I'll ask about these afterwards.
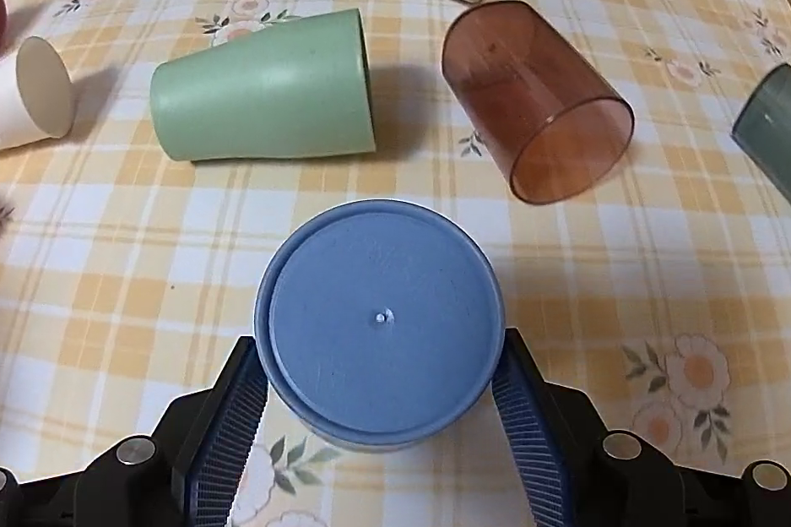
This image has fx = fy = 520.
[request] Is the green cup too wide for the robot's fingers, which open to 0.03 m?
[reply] Yep.
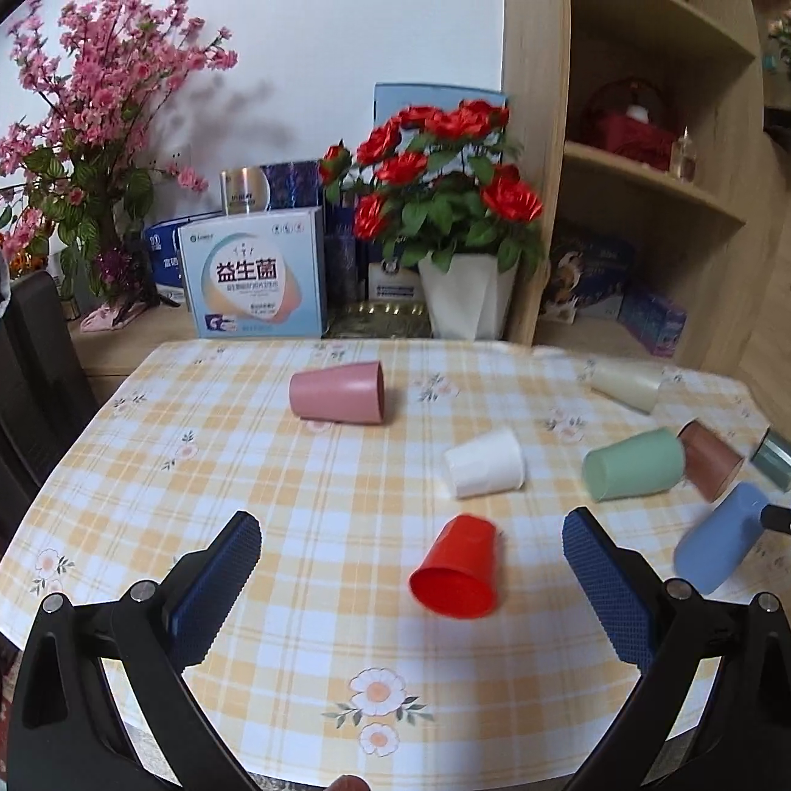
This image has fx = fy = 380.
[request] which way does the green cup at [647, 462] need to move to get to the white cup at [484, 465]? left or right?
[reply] Left.
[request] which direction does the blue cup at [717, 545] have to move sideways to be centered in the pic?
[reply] Left.
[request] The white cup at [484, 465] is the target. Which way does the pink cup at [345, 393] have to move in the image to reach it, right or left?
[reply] Right.
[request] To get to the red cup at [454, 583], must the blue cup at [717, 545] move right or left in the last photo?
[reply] Left.
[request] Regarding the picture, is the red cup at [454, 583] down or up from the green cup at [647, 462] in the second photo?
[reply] Down.
